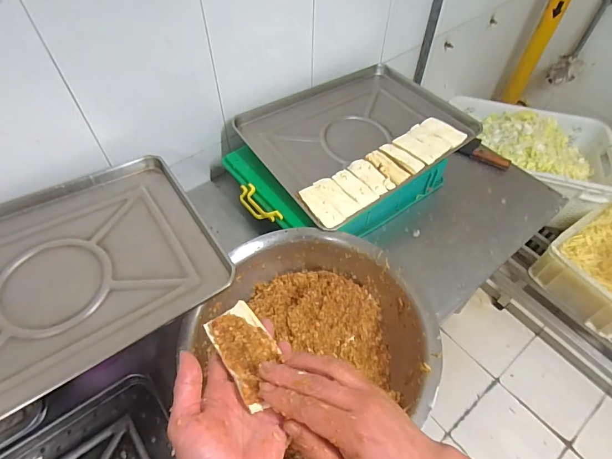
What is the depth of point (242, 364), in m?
0.408
